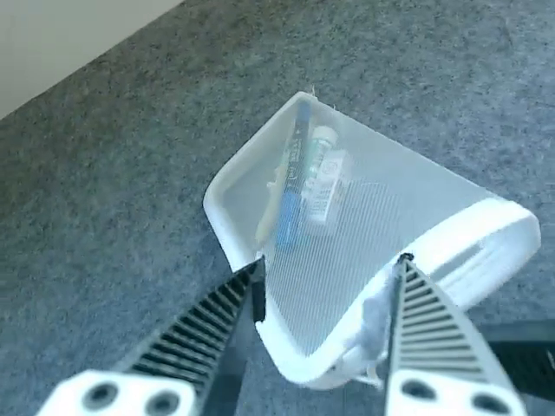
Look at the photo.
Q: What depth does the camera see the surface at 458,43 at in cm? Digits only.
A: 32.2
Q: What's nearer the camera in this picture, the surface at 133,27 or the surface at 99,337?
A: surface at 99,337
Q: How far away from the viewer does the surface at 264,373 sit in cm? Digits only.
A: 27.3
Q: Could you estimate how far the surface at 375,257 is from the camera in cm? Digits only.
A: 24.7
Q: I need the actual distance from the surface at 375,257 to the surface at 212,198, not the on-screen one. Measure in cm. Digits only.
A: 13.5
